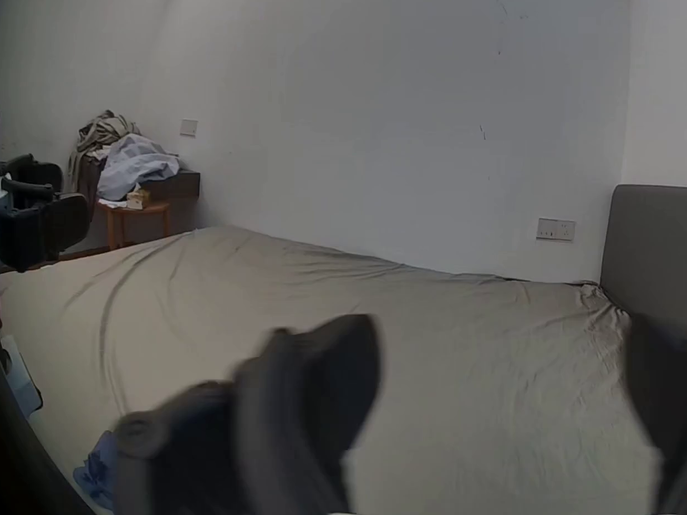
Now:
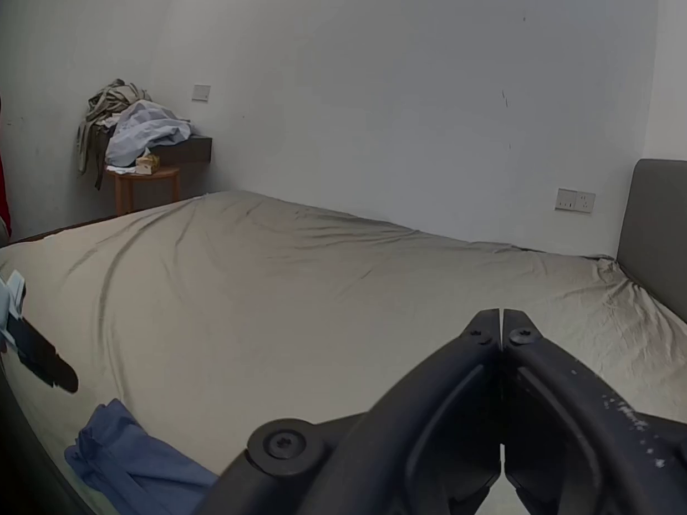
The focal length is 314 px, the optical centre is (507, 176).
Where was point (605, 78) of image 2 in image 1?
[580, 107]
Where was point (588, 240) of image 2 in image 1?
[570, 267]
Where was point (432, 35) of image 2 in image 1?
[411, 72]
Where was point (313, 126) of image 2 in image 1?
[298, 163]
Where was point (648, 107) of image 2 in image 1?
[624, 134]
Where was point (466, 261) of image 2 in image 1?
[450, 293]
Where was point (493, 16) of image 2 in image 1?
[470, 52]
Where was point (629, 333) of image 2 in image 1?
[609, 358]
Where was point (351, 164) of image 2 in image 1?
[336, 200]
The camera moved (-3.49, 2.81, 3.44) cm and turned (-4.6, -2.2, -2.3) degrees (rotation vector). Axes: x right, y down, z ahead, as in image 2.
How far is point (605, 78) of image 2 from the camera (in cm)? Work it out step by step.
Match in image 1: (580, 107)
Lens distortion: small
With the camera's turn undone = (580, 107) rotated by (4.6, 2.2, 2.3) degrees = (598, 83)
Disparity in x = 598 − 605 = -7 px, too small to triangulate
Depth ≈ 134.7 cm
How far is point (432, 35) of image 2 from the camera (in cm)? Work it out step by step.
Match in image 1: (411, 72)
Lens distortion: too large to triangulate
Depth ≈ 129.2 cm
